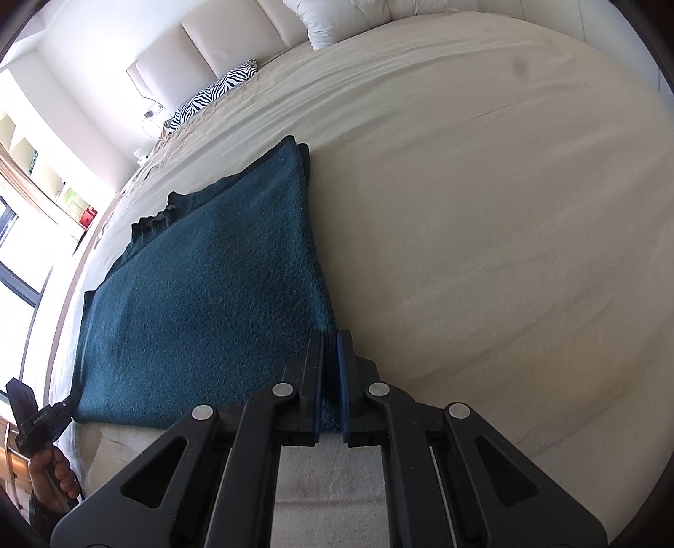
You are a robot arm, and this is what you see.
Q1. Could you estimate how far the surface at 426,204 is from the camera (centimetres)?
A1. About 16.0 cm.

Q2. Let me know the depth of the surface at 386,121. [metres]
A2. About 0.235 m.

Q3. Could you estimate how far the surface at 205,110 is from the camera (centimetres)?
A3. About 100.5 cm.

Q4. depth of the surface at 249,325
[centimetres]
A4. About 14.9 cm.

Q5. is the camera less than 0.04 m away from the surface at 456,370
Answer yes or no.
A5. No.

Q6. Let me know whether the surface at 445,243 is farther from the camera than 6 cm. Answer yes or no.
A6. Yes.

